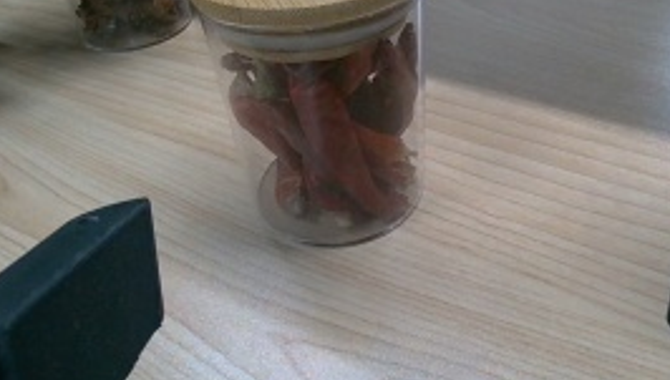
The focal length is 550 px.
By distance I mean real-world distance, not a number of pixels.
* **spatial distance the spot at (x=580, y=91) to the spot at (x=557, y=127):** 3.8 centimetres
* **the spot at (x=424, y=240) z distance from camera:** 18.2 centimetres
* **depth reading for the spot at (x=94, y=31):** 32.3 centimetres
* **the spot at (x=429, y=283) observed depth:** 16.9 centimetres
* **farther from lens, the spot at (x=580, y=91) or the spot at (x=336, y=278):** the spot at (x=580, y=91)
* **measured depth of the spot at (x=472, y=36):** 29.5 centimetres
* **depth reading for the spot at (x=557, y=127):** 22.2 centimetres
